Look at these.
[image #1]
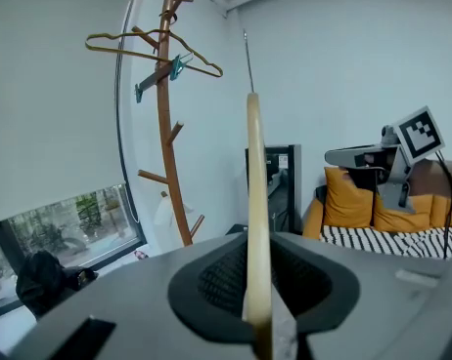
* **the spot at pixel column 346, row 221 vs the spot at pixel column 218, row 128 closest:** The spot at pixel column 346, row 221.
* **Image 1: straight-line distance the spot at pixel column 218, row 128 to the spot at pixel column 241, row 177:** 60 cm.
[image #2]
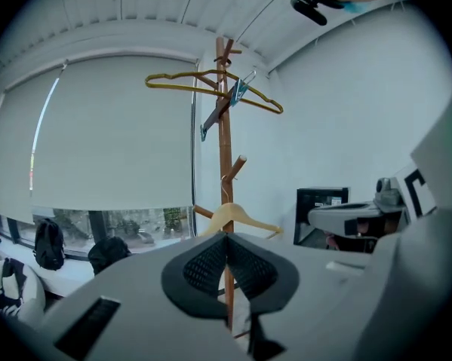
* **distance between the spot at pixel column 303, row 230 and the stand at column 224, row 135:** 97 cm.
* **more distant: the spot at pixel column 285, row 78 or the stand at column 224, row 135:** The spot at pixel column 285, row 78.
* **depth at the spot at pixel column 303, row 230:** 79 cm.
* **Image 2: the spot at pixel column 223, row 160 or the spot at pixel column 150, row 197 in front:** The spot at pixel column 223, row 160.
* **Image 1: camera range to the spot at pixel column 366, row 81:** 70 cm.
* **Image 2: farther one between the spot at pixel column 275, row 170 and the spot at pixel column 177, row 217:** The spot at pixel column 275, row 170.
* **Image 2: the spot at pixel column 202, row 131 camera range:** 38 cm.
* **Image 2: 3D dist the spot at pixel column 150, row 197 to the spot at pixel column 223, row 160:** 84 cm.
